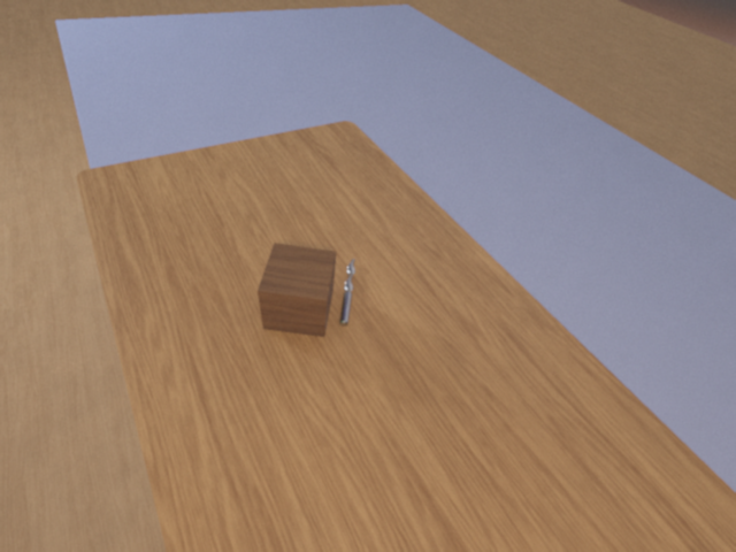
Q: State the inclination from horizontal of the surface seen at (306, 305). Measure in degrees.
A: Approx. 90°.
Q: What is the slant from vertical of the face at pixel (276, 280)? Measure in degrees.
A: Approx. 90°.
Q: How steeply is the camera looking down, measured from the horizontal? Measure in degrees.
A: Approx. 48°.
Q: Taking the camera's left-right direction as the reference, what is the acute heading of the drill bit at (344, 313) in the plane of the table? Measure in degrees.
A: Approx. 85°.
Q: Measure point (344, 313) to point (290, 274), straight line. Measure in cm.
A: Approx. 5.8 cm.
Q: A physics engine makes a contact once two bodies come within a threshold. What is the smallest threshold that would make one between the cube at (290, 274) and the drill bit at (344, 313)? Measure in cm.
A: Approx. 0.9 cm.
